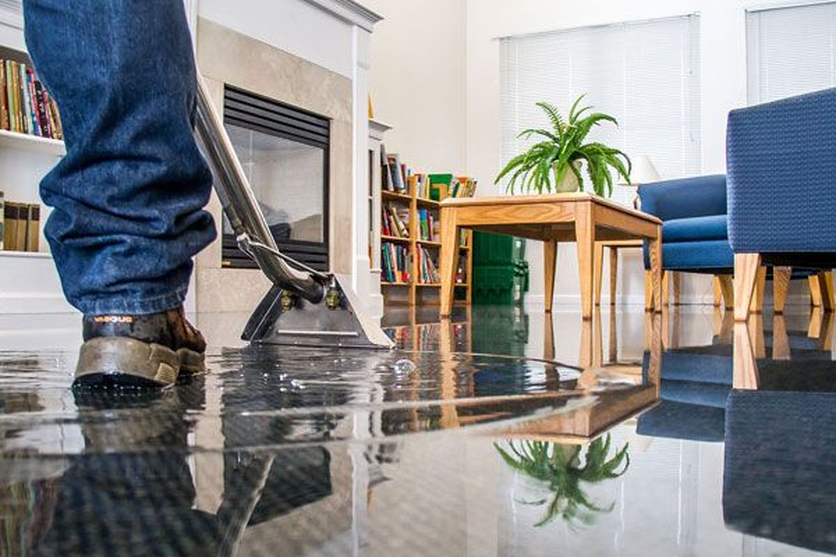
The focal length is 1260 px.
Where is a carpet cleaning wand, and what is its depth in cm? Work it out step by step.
Location: (290, 279)
Endpoints: (198, 75), (335, 346)
Span in pixels = sqrt((335 - 198)^2 + (346 - 75)^2) = 304 px
Physical span: about 66.7 cm
Distance = focal length * physical span / span in pixels = 1260 * 66.7 / 304 = 276.5 cm
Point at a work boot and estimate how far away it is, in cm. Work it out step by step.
Location: (138, 350)
Endpoints: (78, 357), (205, 344)
Span in pixels = sqrt((205 - 78)^2 + (357 - 344)^2) = 128 px
Physical span: about 22.4 cm
Distance = focal length * physical span / span in pixels = 1260 * 22.4 / 128 = 220.5 cm
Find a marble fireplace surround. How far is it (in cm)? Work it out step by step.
Location: (290, 91)
Endpoints: (251, 308), (276, 49)
Span in pixels = sqrt((276 - 251)^2 + (308 - 49)^2) = 260 px
Physical span: about 98.0 cm
Distance = focal length * physical span / span in pixels = 1260 * 98.0 / 260 = 474.9 cm
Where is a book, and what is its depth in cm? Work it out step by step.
Location: (14, 95)
Endpoints: (10, 60), (18, 132)
Span in pixels = sqrt((18 - 10)^2 + (132 - 60)^2) = 72 px
Physical span: about 23.1 cm
Distance = focal length * physical span / span in pixels = 1260 * 23.1 / 72 = 404.2 cm
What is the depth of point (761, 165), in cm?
370.6
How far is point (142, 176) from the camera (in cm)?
220.7
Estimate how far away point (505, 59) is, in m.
7.283
